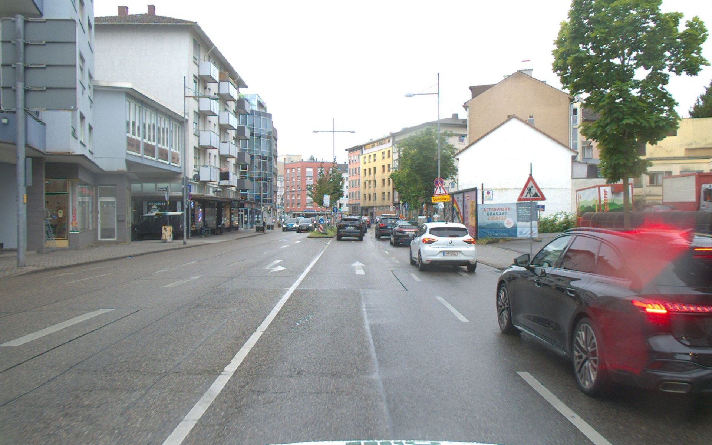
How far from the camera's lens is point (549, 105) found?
204ft

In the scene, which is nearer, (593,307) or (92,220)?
(593,307)

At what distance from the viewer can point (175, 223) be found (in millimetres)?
45340

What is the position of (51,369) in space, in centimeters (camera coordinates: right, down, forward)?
(-309, 143, 596)

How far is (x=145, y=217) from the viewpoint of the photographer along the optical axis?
1791 inches

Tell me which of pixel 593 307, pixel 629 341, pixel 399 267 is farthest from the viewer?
pixel 399 267

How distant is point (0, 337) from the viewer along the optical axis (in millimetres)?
7796

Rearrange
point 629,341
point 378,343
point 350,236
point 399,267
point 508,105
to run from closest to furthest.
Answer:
point 629,341
point 378,343
point 399,267
point 350,236
point 508,105

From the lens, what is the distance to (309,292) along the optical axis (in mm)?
12201

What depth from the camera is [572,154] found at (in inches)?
2113

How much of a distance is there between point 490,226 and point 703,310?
28.9m

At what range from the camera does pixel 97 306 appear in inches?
420

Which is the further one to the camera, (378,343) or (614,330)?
(378,343)

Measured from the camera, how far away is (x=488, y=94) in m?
63.9

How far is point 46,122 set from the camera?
24881 millimetres

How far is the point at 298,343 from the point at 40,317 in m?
4.74

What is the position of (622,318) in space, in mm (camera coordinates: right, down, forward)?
(2086, 759, 4799)

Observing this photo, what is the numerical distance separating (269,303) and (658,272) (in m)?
7.11

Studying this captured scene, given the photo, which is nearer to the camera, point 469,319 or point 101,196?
point 469,319

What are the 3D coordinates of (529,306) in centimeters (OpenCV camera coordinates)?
(204, 102, 729)

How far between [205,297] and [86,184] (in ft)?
72.9

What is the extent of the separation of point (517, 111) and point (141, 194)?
126ft

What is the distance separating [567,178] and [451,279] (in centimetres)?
4001
